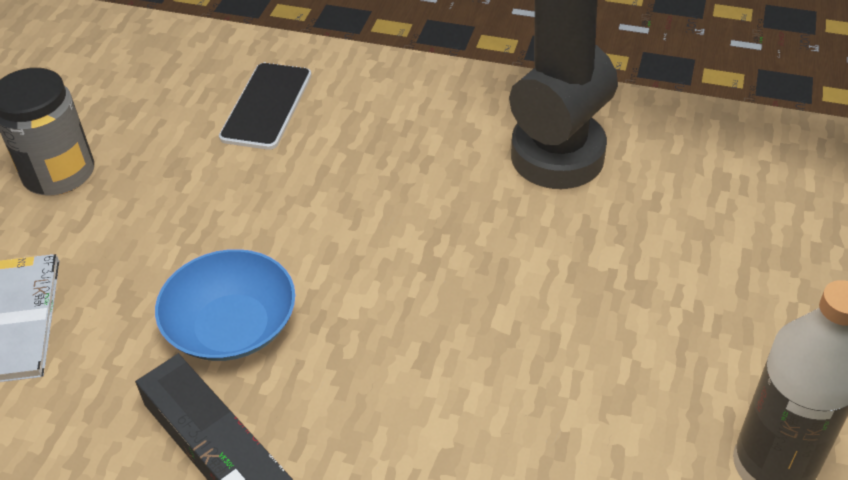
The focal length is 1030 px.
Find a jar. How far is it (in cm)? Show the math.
Location: (43, 132)
Edge pixels: (20, 70), (63, 193)
Size in pixels = √((63 − 20)² + (193 − 70)²) = 130 px
True size ≈ 13.4 cm
Depth = focal length × true size / size in pixels = 1030 × 13.4 / 130 = 106.2 cm
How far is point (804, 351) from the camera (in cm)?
73.6
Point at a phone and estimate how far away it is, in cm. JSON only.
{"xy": [265, 106], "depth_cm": 119.4}
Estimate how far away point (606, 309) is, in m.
0.988
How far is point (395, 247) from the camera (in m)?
1.050
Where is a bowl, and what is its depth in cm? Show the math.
Location: (225, 304)
Edge pixels: (156, 305), (293, 305)
Size in pixels = 293 − 156 = 137 px
True size ≈ 12.8 cm
Depth = focal length × true size / size in pixels = 1030 × 12.8 / 137 = 96.2 cm
